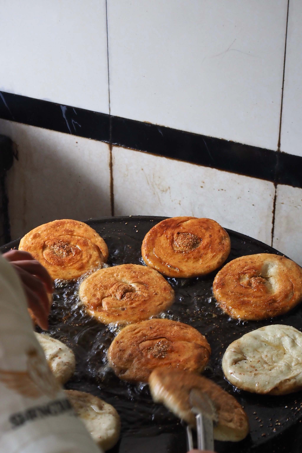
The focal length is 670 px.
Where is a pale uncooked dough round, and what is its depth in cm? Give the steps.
Pixel: (96, 417)
Endpoints: (74, 390), (116, 441)
Size in pixels = √((116 − 74)² + (441 − 390)²) = 66 px
Physical size ≈ 8.4 cm
Depth = focal length × physical size / size in pixels = 670 × 8.4 / 66 = 85.3 cm
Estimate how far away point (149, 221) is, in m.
1.293
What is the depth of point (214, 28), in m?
1.329
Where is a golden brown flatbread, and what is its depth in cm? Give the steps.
Pixel: (156, 349)
Endpoints: (108, 354), (208, 343)
Size in pixels = √((208 − 108)² + (354 − 343)²) = 101 px
Physical size ≈ 14.2 cm
Depth = focal length × physical size / size in pixels = 670 × 14.2 / 101 = 94.2 cm
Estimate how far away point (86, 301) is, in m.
1.049
